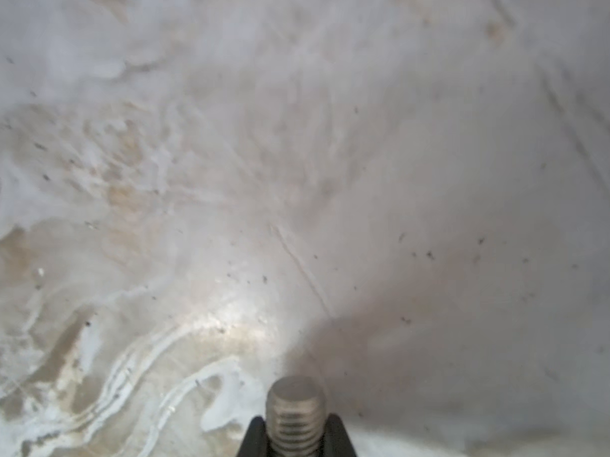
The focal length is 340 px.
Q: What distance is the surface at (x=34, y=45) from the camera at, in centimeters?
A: About 9.6 centimeters
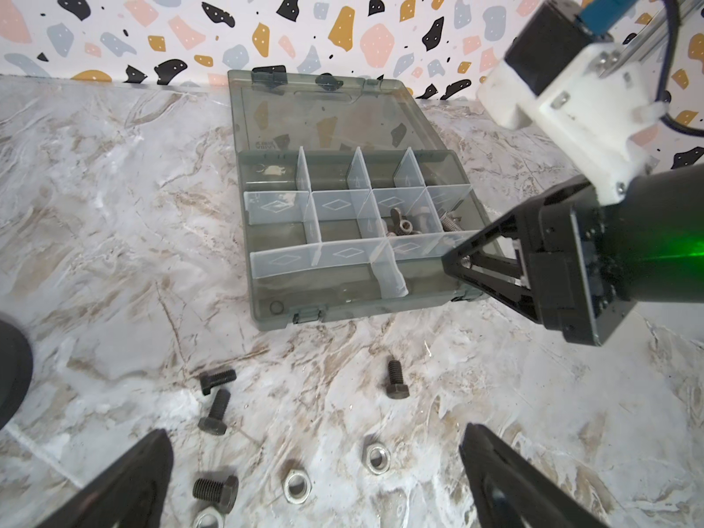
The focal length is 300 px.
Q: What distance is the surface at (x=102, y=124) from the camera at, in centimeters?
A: About 35.7 centimeters
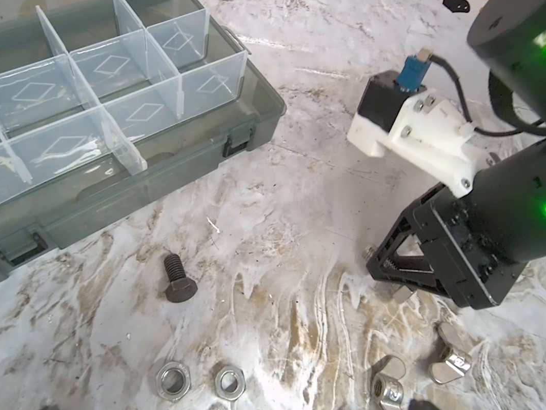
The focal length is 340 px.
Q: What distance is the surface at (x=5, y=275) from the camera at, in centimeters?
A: About 23.3 centimeters
